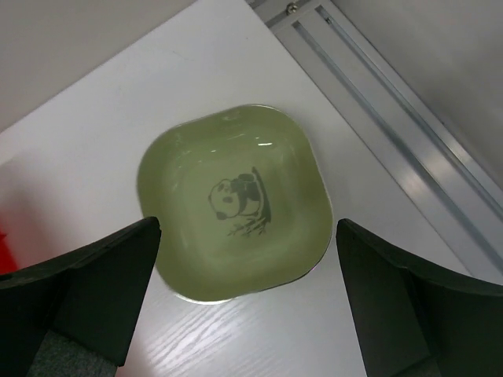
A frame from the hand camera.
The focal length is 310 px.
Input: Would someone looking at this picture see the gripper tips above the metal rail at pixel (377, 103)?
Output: no
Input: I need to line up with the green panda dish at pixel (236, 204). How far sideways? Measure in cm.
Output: left by 1.4 centimeters
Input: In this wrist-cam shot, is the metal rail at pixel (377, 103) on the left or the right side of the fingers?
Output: right
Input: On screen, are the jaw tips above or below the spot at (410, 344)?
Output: above
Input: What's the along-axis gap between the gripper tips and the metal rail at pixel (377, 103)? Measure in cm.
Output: roughly 17.0 centimeters
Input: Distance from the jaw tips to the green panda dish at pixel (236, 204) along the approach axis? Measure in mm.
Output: roughly 80 millimeters
